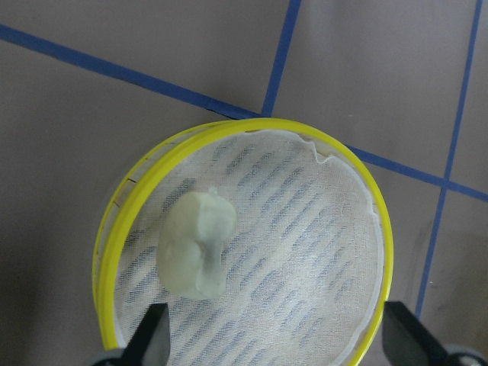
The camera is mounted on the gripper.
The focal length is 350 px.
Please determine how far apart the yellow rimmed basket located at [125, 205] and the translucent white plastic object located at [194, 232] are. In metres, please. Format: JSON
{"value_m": 0.059}
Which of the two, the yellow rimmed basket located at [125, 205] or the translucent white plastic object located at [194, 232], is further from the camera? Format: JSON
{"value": "translucent white plastic object"}
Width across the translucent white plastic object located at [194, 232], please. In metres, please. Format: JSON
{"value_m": 0.044}
